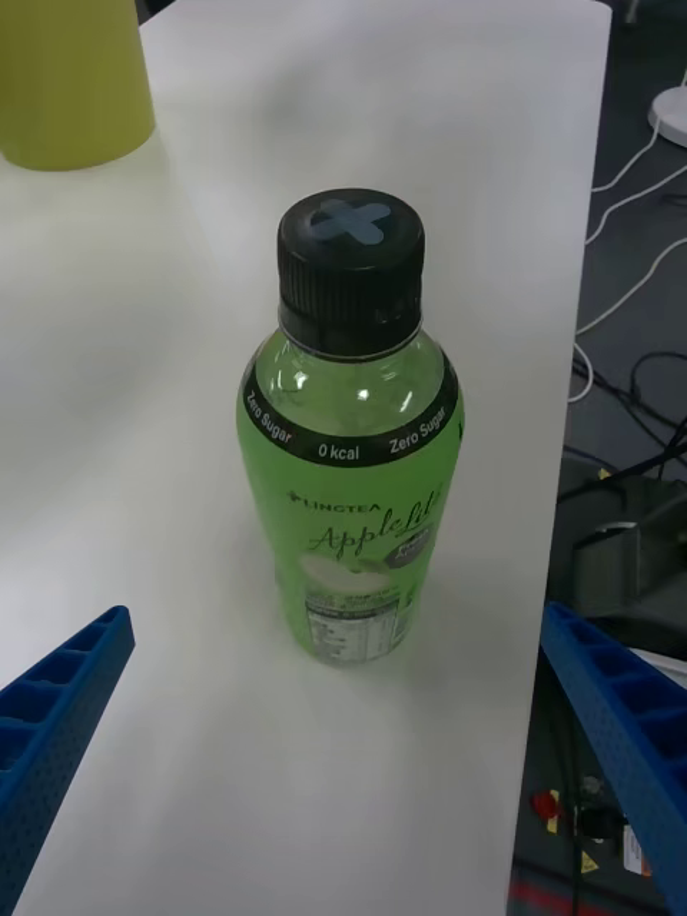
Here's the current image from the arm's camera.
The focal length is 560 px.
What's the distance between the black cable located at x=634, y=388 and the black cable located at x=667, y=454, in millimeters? 494 mm
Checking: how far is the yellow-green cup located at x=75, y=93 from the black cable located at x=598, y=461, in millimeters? 1162 mm
